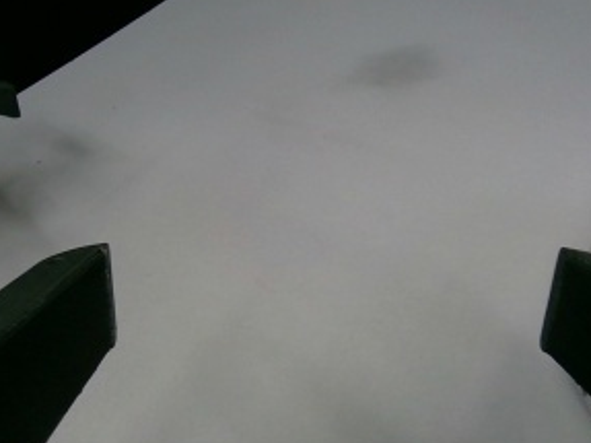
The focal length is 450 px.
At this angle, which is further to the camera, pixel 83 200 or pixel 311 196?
pixel 83 200

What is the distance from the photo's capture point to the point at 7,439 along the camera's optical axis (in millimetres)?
59

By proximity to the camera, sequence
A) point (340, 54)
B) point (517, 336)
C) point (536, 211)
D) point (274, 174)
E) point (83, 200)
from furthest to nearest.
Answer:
point (340, 54)
point (83, 200)
point (274, 174)
point (536, 211)
point (517, 336)

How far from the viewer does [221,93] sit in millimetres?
380

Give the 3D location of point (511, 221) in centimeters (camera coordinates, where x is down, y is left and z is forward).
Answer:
(0.0, -10.1, 21.3)

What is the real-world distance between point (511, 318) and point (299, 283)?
0.095 metres

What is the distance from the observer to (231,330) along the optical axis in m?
0.217

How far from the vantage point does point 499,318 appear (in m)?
0.184

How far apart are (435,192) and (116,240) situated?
199 mm

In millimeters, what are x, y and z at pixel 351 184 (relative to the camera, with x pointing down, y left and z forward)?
(-21, -32, 261)

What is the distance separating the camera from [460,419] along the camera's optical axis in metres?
0.163

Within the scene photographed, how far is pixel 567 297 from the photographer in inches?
3.46

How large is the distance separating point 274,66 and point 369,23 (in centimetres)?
8.9

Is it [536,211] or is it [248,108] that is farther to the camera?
[248,108]

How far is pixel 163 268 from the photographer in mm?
259

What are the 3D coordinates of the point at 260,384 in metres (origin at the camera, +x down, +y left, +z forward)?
(0.071, 0.015, 0.194)

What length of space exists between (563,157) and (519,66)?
8.8cm

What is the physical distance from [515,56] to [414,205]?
0.464ft

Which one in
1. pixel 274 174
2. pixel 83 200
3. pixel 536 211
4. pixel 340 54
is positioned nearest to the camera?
pixel 536 211

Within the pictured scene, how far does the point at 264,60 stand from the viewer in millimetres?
397

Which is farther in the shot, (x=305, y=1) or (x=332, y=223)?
(x=305, y=1)

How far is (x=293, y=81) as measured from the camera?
0.359 m

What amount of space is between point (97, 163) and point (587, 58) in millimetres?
353
